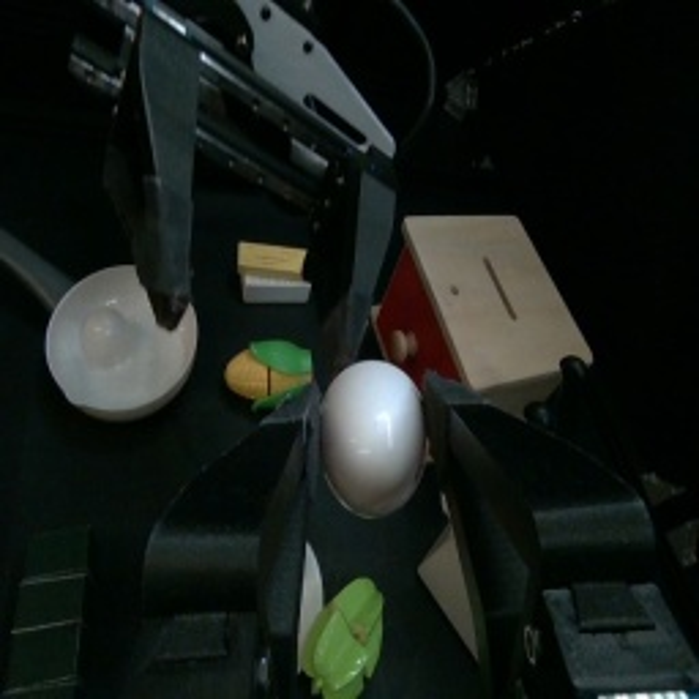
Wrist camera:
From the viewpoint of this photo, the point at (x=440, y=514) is 40 cm away.
